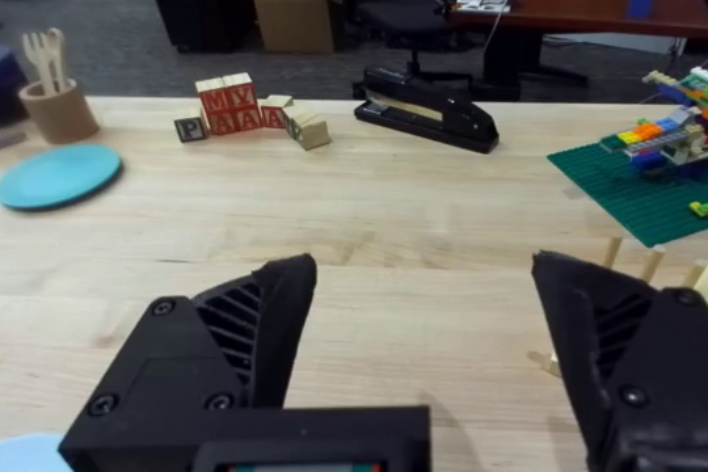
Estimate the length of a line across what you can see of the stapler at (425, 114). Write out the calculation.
Real size ≈ 5.9 cm
Edges: (420, 135), (434, 84)
Apparent size = √((434 − 420)² + (135 − 84)²) = 53 px
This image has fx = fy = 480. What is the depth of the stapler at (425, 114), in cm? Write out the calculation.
Depth = focal length × real size ÷ apparent size = 480 × 5.9 ÷ 53 = 53.4 cm
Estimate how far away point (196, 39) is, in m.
3.088
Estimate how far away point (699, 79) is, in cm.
44.3
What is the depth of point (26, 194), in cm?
48.2
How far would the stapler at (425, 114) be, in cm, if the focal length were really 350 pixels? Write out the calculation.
Depth = focal length × real size ÷ apparent size = 350 × 5.9 ÷ 53 = 39.0 cm
